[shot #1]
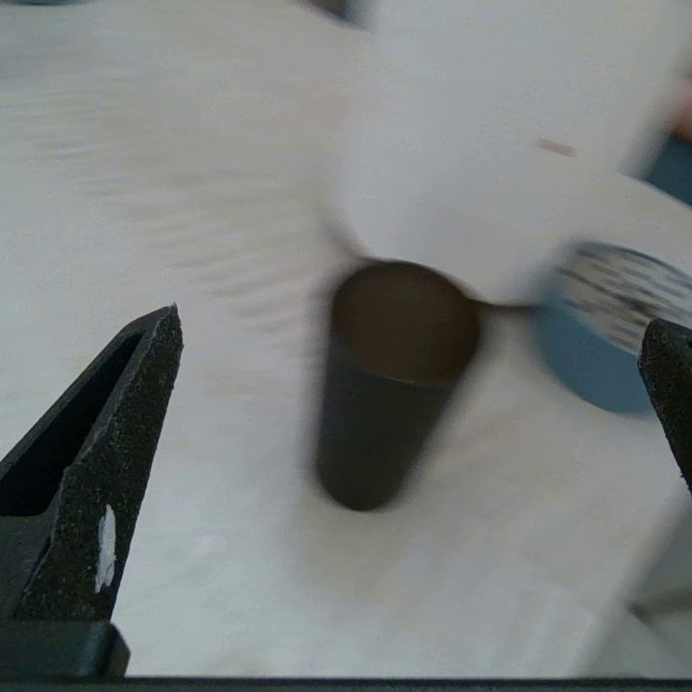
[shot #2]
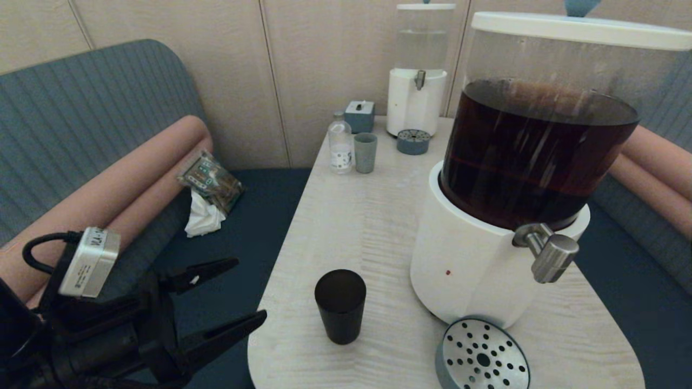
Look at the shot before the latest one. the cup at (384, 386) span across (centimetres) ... 5.9
